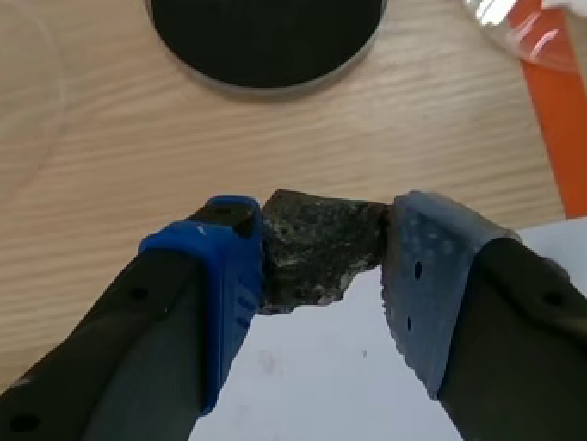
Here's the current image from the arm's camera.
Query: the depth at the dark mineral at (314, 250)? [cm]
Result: From the lens, the dark mineral at (314, 250) is about 13.2 centimeters away.
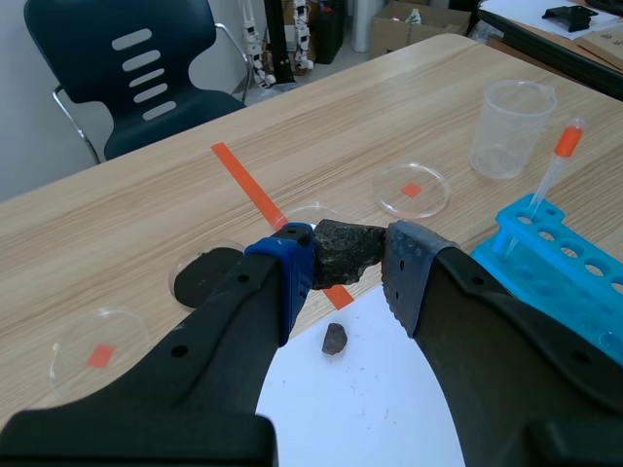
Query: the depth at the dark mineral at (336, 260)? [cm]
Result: From the lens, the dark mineral at (336, 260) is about 14.1 centimeters away.
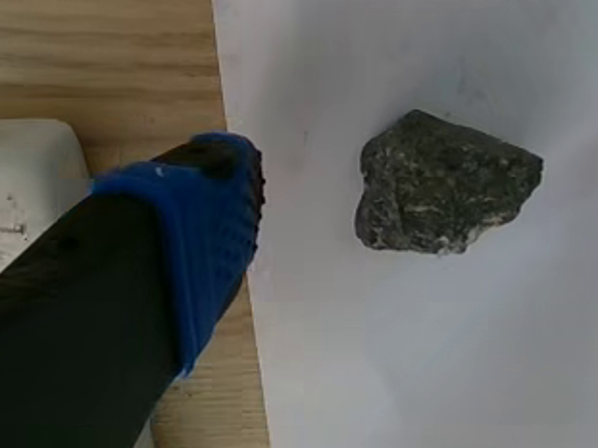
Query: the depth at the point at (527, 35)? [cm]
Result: From the lens, the point at (527, 35) is about 11.0 centimeters away.
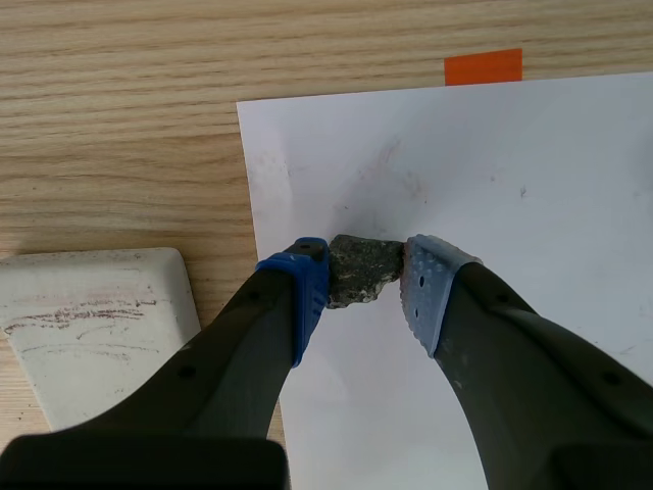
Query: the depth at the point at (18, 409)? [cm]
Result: From the lens, the point at (18, 409) is about 16.2 centimeters away.
